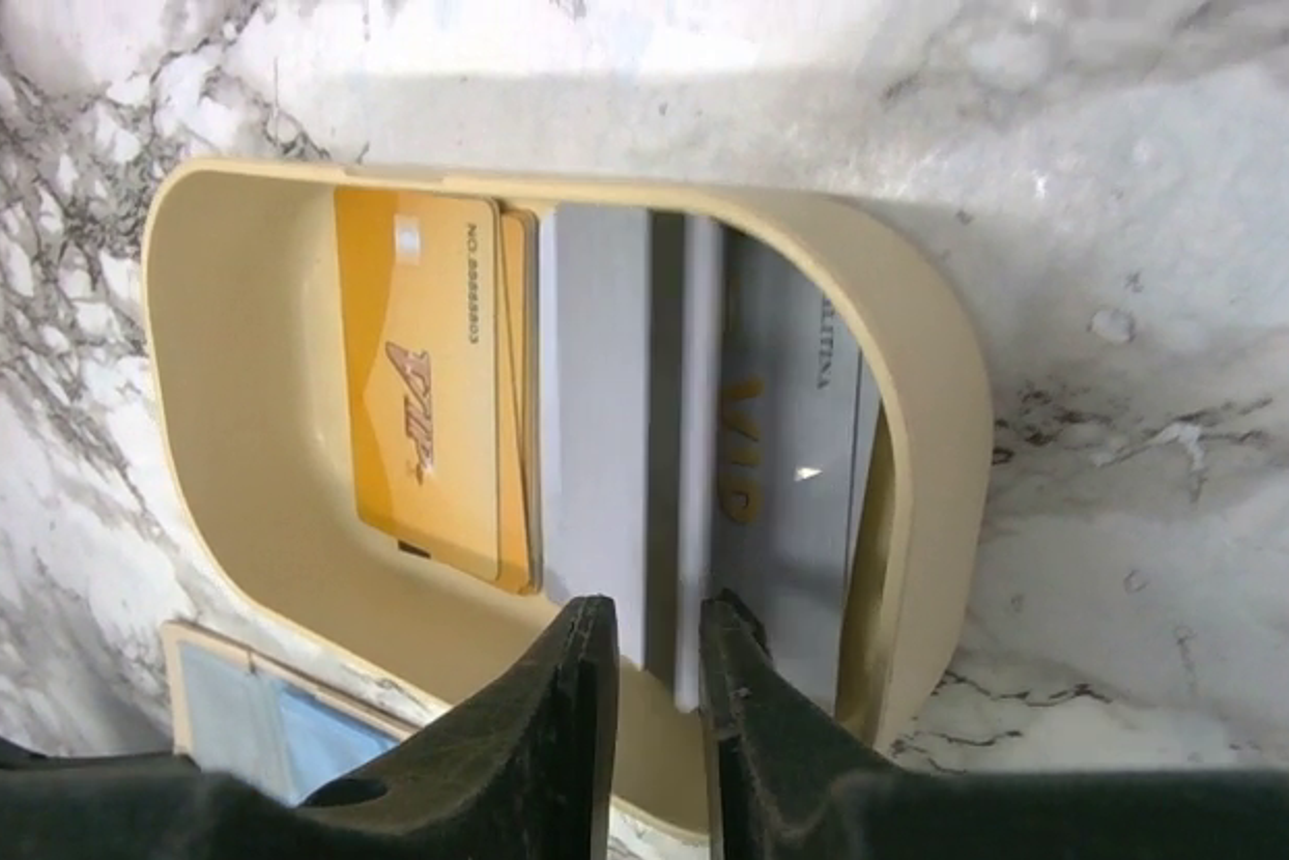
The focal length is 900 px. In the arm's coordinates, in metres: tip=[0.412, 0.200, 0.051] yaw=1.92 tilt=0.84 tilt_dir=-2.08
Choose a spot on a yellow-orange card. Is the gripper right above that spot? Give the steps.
Yellow-orange card: at (415, 239)
Spot straight below the gripper: (725, 579)
Offset right in the picture ≈ -0.083 m
Offset up in the picture ≈ 0.062 m
Picture right, in the arm's axes = (cos(yaw), sin(yaw)) = (cos(1.92), sin(1.92)) = (-0.342, 0.940)
Picture up, in the arm's axes = (-sin(yaw), cos(yaw)) = (-0.940, -0.342)
Move = offset right × picture right + offset up × picture up = -0.083 × (-0.342, 0.940) + 0.062 × (-0.940, -0.342) = (-0.030, -0.099) m
Target = tip + move = (0.412, 0.200) + (-0.030, -0.099) = (0.382, 0.101) m
Distance to move = √((-0.030)² + (-0.099)²) = 0.103 m
Lined up (within 0.02 m)? 0.103 ≥ 0.02, so no
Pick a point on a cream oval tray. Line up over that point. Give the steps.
Cream oval tray: at (239, 226)
Spot straight below the gripper: (725, 579)
Offset right in the picture ≈ -0.122 m
Offset up in the picture ≈ 0.066 m
Picture right, in the arm's axes = (cos(yaw), sin(yaw)) = (cos(1.92), sin(1.92)) = (-0.342, 0.940)
Picture up, in the arm's axes = (-sin(yaw), cos(yaw)) = (-0.940, -0.342)
Move = offset right × picture right + offset up × picture up = -0.122 × (-0.342, 0.940) + 0.066 × (-0.940, -0.342) = (-0.020, -0.137) m
Target = tip + move = (0.412, 0.200) + (-0.020, -0.137) = (0.392, 0.063) m
Distance to move = √((-0.020)² + (-0.137)²) = 0.138 m
Lined up to begin with (within 0.02 m)? 0.138 ≥ 0.02, so no
